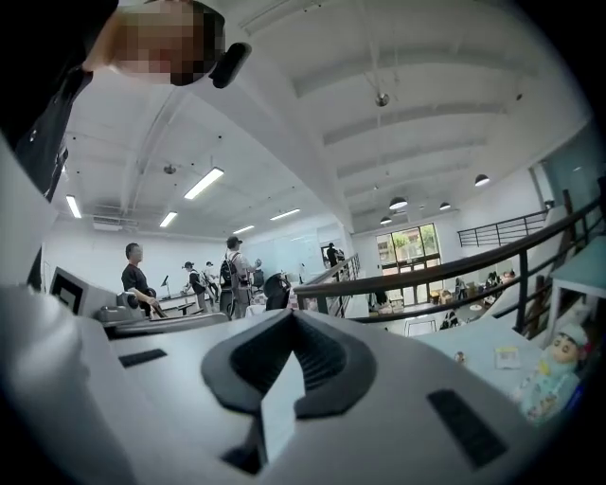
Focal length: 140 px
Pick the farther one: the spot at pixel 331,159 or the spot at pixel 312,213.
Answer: the spot at pixel 312,213
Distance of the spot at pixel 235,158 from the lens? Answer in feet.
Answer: 9.0 feet
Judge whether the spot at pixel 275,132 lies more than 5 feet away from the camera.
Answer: nope
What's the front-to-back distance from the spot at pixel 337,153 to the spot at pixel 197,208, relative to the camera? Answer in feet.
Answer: 3.9 feet
